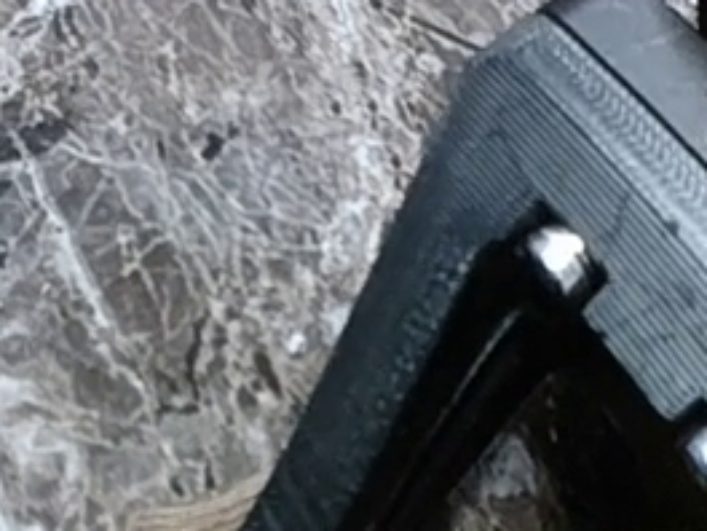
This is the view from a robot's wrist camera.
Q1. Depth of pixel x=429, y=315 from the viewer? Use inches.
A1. roughly 3.1 in

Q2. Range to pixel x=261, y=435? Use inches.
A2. roughly 4.7 in

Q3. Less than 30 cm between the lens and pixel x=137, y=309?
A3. yes

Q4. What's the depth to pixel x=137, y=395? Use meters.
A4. roughly 0.118 m

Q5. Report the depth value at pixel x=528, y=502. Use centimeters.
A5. roughly 12.5 cm

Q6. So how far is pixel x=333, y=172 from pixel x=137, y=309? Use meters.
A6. roughly 0.039 m

